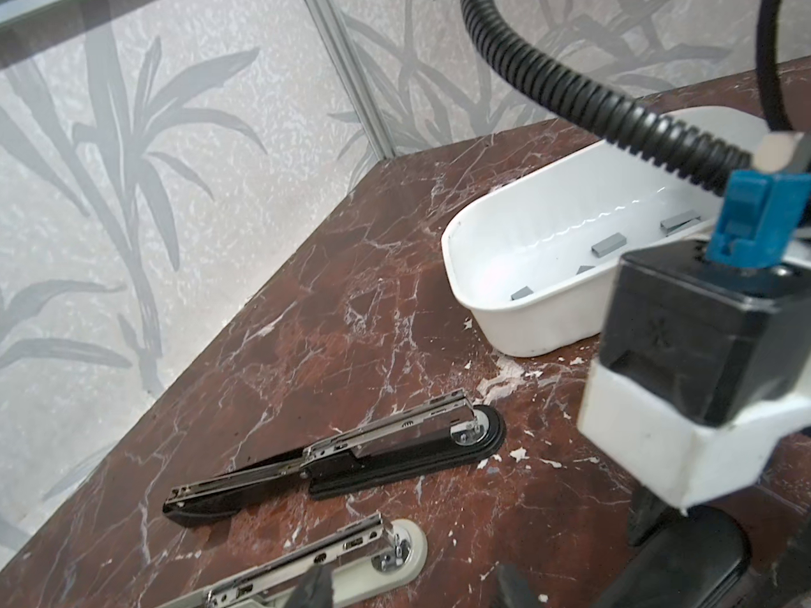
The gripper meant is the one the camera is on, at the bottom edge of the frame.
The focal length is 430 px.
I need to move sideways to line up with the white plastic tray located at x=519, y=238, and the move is 0.11m right.
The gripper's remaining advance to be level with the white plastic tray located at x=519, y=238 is 0.36m.
